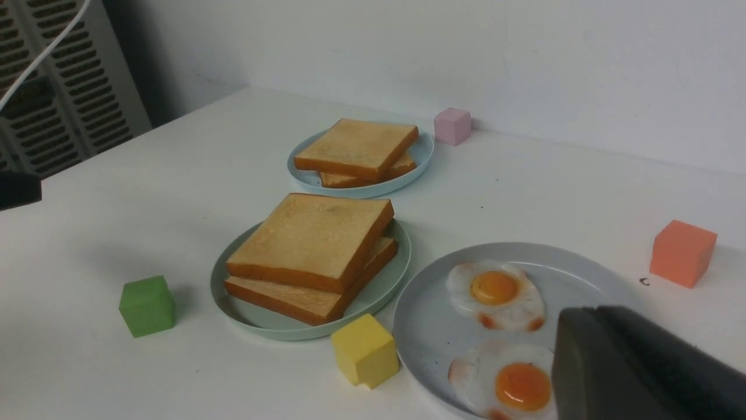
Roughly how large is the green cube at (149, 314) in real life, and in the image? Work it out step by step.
Physical size ≈ 4.8 cm
Edges: (140, 280), (154, 333)
Apparent size = √((154 − 140)² + (333 − 280)²) = 55 px
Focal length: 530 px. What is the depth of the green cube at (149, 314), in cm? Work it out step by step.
Distance = focal length × physical size ÷ apparent size = 530 × 4.8 ÷ 55 = 46.3 cm
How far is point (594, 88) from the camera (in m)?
0.59
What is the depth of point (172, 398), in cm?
40.4
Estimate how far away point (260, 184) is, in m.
0.67
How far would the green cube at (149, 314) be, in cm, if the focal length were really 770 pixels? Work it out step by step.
Distance = focal length × physical size ÷ apparent size = 770 × 4.8 ÷ 55 = 67.2 cm
